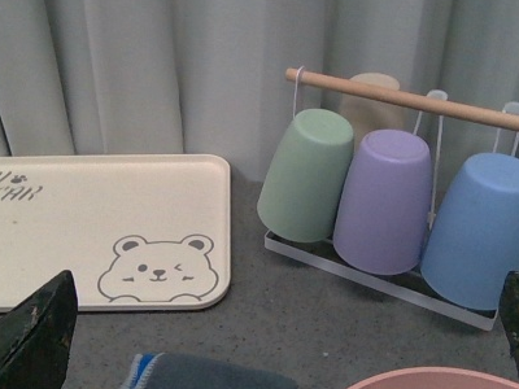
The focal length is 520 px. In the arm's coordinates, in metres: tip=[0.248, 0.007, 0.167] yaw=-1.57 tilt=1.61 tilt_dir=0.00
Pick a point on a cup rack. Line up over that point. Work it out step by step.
Cup rack: pixel (432, 100)
Spot straight below the gripper: below the image
Error right in the image ≈ 0.165 m
Error up in the image ≈ 0.362 m
Image right, in the arm's axes = (cos(yaw), sin(yaw)) = (cos(-1.57), sin(-1.57)) = (0.001, -1.000)
Image up, in the arm's axes = (-sin(yaw), cos(yaw)) = (1.000, 0.001)
Move = error right × image right + error up × image up = 0.165 × (0.001, -1.000) + 0.362 × (1.000, 0.001) = (0.362, -0.165) m
New position = tip + move = (0.248, 0.007) + (0.362, -0.165) = (0.610, -0.158) m
Distance to move = √(0.362² + (-0.165)²) = 0.398 m
Lined up already (within 0.02 m)? 0.398 ≥ 0.02, so no
